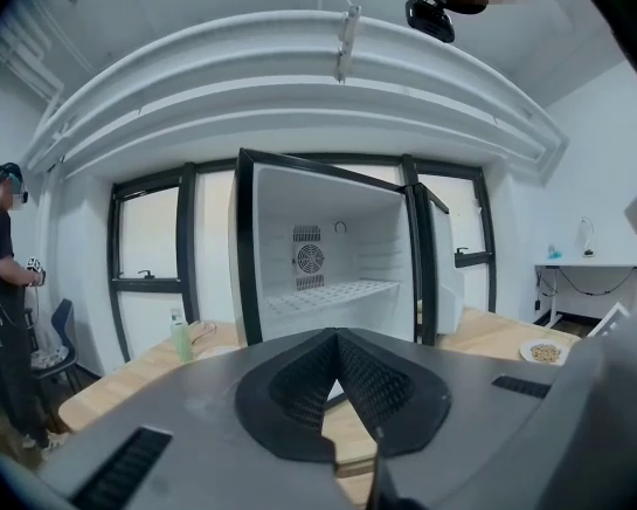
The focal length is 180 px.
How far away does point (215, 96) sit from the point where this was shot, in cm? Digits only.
73.2
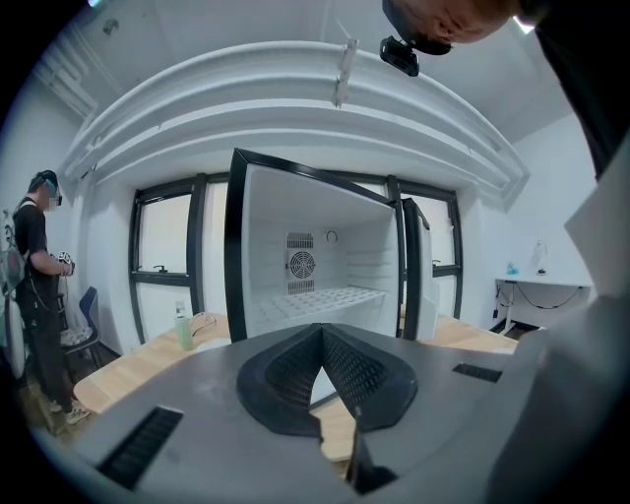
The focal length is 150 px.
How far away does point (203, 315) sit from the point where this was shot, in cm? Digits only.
64.1
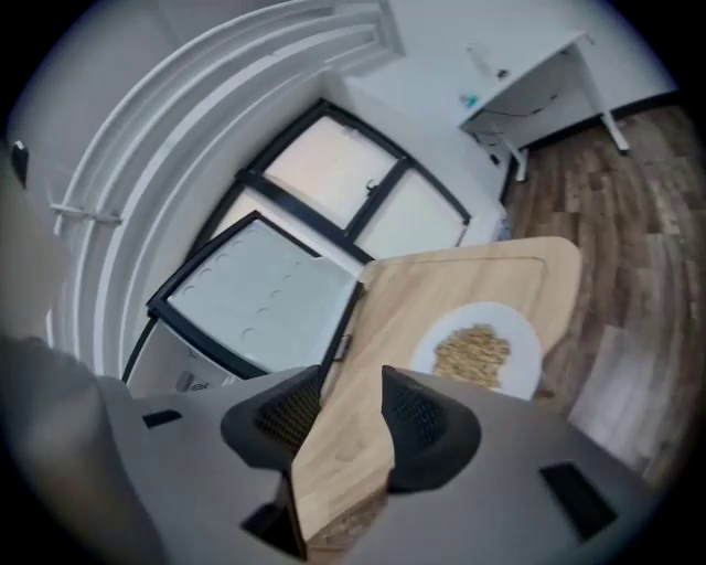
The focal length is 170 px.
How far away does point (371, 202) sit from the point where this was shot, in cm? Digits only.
108.6
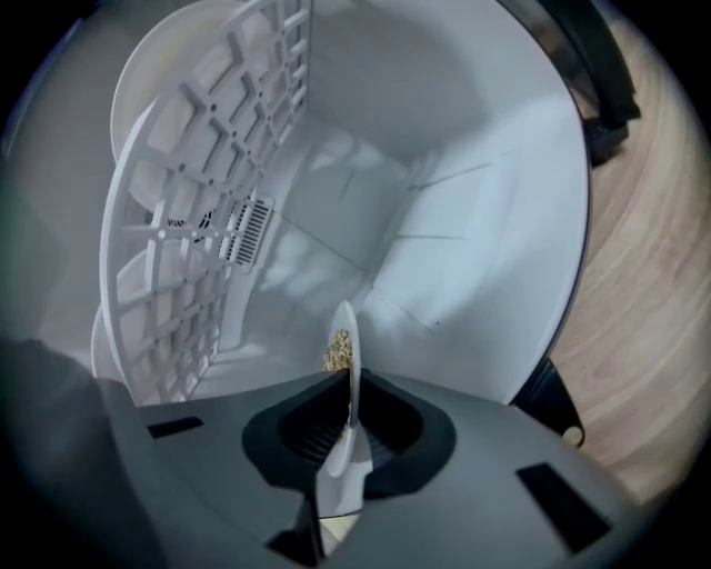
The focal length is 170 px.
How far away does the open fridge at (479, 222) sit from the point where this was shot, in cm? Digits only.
9.2
